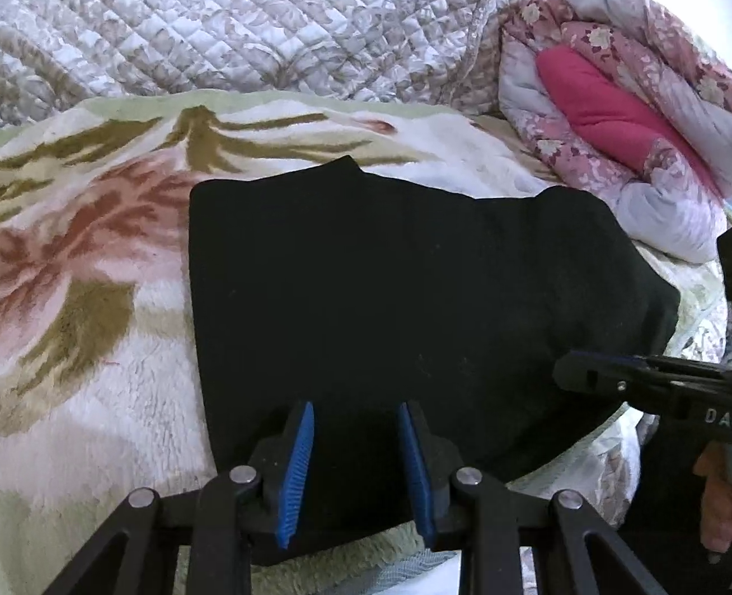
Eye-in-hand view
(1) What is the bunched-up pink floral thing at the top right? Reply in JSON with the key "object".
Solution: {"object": "quilted bedding"}
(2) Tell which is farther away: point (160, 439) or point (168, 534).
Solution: Probably point (160, 439).
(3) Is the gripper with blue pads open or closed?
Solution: The gripper with blue pads is open.
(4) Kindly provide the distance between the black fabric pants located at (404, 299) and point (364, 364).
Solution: Roughly 45 mm in a straight line.
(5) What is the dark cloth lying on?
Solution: A fluffy floral blanket
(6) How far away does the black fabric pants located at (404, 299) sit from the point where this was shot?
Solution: I'd say 175 mm.
